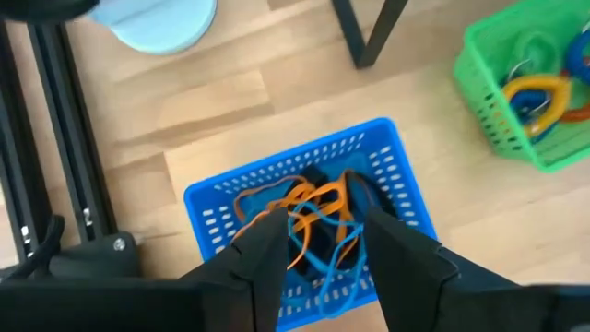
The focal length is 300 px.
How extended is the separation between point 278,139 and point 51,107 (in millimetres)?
197

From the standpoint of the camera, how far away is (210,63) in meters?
0.270

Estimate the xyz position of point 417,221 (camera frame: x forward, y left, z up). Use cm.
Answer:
(20.7, -8.3, -3.7)

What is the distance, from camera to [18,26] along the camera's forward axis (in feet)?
0.909

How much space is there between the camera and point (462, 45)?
0.856 feet

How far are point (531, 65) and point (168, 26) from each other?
1.034 ft

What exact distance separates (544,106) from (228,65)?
26.2 cm

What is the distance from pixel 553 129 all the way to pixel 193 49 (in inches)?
12.61

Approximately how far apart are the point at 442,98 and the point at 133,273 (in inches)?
11.68

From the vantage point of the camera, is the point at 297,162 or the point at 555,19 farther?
the point at 555,19

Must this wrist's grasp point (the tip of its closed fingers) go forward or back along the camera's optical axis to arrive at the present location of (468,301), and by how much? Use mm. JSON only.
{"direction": "back", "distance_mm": 59}

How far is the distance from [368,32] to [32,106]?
1.028 ft

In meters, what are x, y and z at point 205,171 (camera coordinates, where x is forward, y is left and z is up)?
(0.264, 0.082, -0.002)

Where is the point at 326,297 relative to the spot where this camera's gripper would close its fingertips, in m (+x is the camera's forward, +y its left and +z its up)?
(0.099, -0.010, -0.071)

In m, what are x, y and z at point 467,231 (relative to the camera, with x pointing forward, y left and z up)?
(0.250, -0.143, -0.053)

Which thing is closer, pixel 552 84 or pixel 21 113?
pixel 552 84

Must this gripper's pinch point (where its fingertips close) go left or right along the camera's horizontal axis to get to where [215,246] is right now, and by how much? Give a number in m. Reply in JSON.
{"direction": "left", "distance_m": 0.069}

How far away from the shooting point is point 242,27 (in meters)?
0.271

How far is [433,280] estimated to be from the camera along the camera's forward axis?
0.202 feet

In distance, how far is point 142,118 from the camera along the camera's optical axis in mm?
270

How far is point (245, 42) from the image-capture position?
0.270 m

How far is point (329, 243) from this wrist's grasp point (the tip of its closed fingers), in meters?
0.116

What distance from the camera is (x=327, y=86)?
264 millimetres

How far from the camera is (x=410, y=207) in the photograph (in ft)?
0.685

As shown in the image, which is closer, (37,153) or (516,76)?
(516,76)
